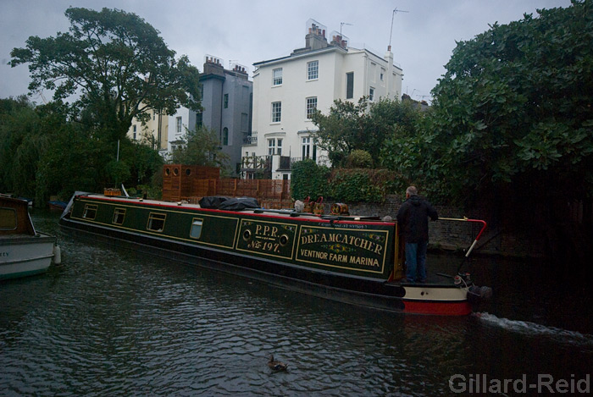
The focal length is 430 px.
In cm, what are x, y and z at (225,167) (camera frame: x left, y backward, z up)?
(468, -2834, 207)

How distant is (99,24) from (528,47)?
2493cm

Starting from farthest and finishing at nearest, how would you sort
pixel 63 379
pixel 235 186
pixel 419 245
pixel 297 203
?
pixel 235 186, pixel 297 203, pixel 419 245, pixel 63 379

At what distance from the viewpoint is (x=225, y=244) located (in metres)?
10.8

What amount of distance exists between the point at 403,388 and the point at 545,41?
32.0 feet

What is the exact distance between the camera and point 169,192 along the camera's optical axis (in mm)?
24750

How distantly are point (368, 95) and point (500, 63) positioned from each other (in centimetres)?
1493

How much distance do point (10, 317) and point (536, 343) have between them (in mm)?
8488

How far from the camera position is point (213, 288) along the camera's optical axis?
9461 millimetres

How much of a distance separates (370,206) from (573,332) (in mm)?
11175

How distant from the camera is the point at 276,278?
956cm

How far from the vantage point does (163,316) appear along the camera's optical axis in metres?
7.46

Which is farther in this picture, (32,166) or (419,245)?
(32,166)

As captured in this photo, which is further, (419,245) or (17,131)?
(17,131)

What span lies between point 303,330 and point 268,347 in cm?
91

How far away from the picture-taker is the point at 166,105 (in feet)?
93.4

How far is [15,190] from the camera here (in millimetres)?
27484

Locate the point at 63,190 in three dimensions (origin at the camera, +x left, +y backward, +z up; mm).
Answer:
(15067, -27766, 549)

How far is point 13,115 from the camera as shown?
31.1m

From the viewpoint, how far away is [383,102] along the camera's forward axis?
72.9ft

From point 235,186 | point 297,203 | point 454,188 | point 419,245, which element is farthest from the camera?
point 235,186

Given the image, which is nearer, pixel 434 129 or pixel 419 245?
pixel 419 245

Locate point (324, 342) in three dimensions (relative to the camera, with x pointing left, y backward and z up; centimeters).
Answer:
(-43, -654, -220)
